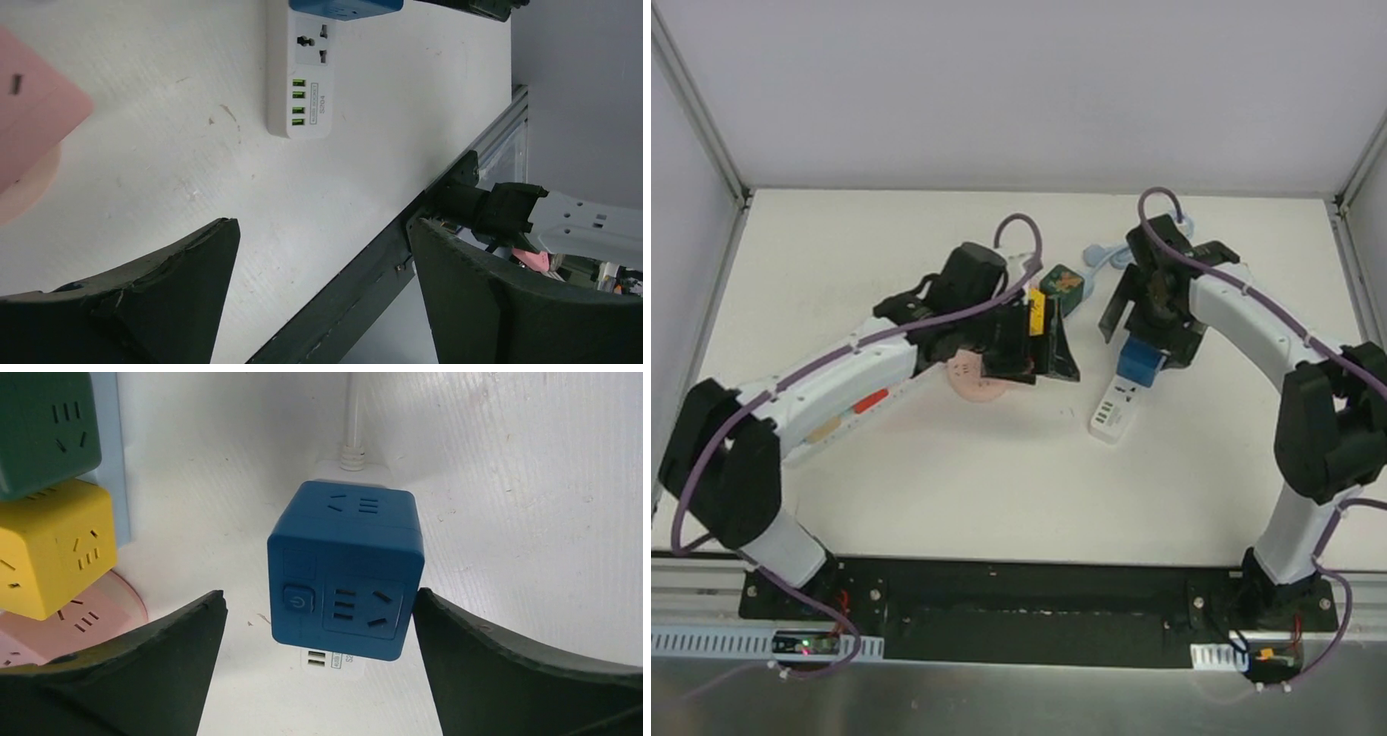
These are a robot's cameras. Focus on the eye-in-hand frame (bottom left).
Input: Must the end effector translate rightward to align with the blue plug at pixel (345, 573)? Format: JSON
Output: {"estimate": true}
